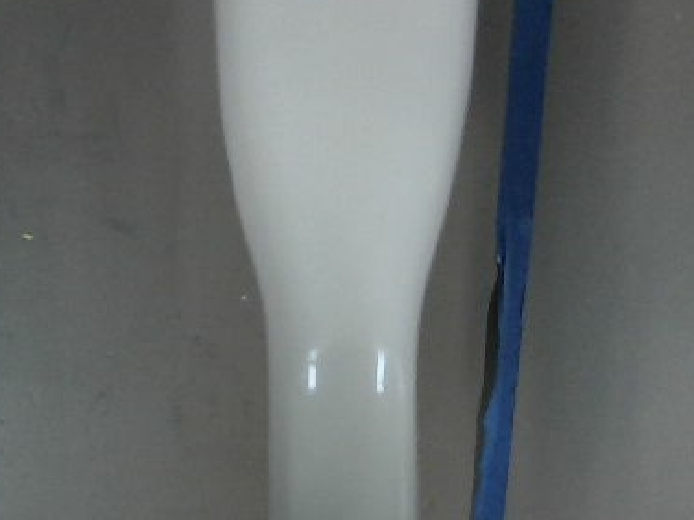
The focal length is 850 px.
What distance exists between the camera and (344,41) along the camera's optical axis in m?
0.12

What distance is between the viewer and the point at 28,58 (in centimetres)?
21.7

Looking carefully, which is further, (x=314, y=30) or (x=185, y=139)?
(x=185, y=139)

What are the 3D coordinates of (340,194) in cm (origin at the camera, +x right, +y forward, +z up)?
(-0.1, 12.7, 1.0)

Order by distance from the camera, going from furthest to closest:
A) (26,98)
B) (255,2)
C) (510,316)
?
(510,316), (26,98), (255,2)

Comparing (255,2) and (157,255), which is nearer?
(255,2)

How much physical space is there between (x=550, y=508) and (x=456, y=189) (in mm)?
100

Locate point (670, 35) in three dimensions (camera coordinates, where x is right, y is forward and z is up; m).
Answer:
(0.084, 0.233, 0.058)

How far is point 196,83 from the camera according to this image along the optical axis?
0.730ft

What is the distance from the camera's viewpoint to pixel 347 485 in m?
0.12

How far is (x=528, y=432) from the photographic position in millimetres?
249

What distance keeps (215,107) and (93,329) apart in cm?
6.9

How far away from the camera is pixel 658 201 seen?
241 millimetres

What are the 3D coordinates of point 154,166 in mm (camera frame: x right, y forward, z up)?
(-51, 225, 25)

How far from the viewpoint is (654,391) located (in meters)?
0.25

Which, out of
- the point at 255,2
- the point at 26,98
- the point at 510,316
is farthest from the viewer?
the point at 510,316

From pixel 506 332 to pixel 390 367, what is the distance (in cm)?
12.1

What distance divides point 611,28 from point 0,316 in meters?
0.18

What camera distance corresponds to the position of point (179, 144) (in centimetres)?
22.5

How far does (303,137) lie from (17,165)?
12.5cm

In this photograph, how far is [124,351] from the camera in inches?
9.16

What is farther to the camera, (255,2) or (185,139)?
(185,139)
